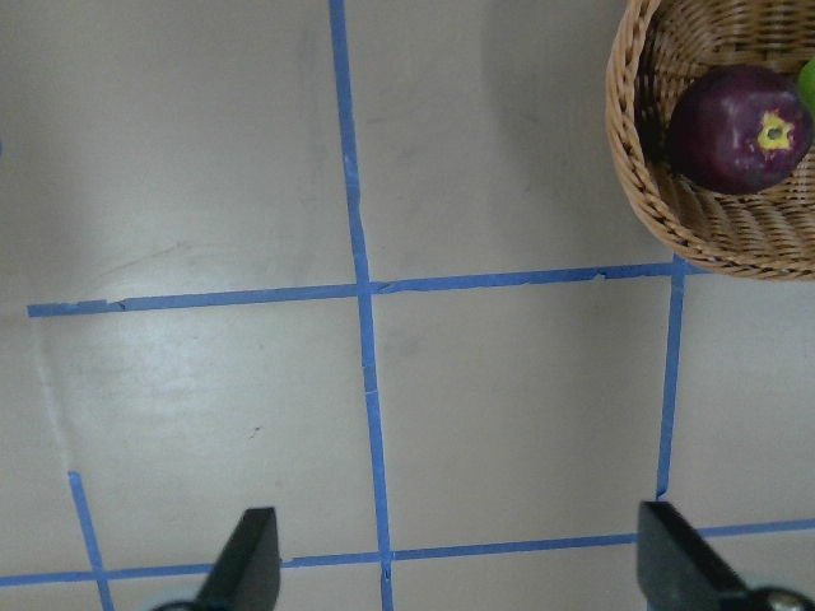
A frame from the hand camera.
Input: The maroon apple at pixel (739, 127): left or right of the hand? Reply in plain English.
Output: Right for the maroon apple at pixel (739, 127).
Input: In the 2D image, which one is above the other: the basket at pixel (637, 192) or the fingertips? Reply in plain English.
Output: In the 2D image, the basket at pixel (637, 192) is above the fingertips.
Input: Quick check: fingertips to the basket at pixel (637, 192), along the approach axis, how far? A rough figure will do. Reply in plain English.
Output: Approx. 21 cm.
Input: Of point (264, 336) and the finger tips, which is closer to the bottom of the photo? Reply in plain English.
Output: The finger tips are nearer the bottom of the photo than point (264, 336).
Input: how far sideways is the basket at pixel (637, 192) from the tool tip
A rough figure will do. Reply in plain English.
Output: Close to 12 cm right.
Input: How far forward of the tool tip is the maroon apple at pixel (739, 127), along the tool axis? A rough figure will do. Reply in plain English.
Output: 19 cm in the pointing direction.
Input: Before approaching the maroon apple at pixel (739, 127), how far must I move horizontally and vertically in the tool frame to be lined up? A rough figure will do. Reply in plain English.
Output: Shift 17 cm right and 14 cm up.
